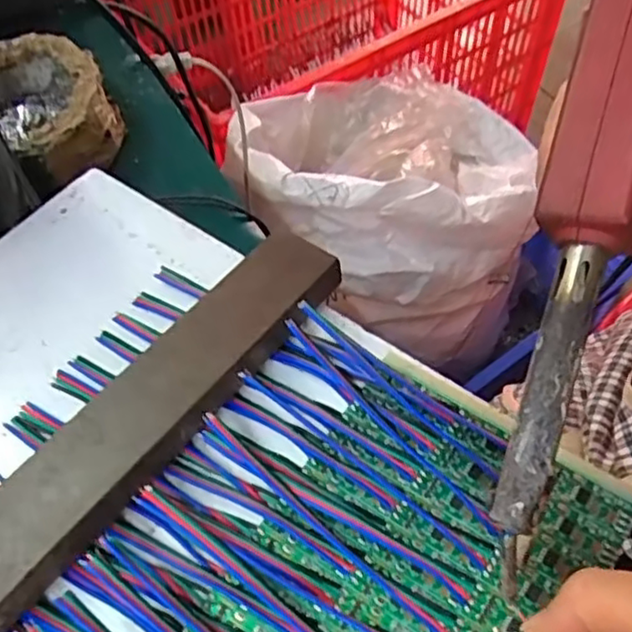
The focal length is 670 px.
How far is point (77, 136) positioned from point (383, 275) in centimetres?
41.1

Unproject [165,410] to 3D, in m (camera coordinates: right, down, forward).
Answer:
(-0.048, 0.030, 0.214)

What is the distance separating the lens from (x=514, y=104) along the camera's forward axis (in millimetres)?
1250

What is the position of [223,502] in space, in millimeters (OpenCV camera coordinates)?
(-30, 61, 215)

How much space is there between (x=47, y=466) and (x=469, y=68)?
1053mm

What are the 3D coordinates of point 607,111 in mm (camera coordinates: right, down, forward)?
(80, -55, 182)

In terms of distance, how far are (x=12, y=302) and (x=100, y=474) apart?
96 millimetres

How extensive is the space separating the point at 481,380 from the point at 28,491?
2.263 feet

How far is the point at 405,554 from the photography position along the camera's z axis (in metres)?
0.204

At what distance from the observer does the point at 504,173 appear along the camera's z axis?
0.826 metres

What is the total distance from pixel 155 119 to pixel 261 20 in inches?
45.67

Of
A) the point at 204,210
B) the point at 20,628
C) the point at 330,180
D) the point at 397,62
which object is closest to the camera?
the point at 20,628

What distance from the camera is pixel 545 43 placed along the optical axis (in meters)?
1.181

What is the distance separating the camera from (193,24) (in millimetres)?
1321

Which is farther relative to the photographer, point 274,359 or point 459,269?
point 459,269

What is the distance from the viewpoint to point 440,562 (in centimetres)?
20.2

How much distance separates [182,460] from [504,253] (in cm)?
59.6

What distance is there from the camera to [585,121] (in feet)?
0.605

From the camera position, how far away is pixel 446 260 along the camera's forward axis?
0.702 m

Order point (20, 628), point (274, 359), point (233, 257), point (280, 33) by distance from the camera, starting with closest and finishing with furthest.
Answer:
point (20, 628) < point (274, 359) < point (233, 257) < point (280, 33)

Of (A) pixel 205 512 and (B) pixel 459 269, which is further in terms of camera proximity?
(B) pixel 459 269

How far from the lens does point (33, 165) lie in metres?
0.315

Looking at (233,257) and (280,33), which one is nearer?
(233,257)
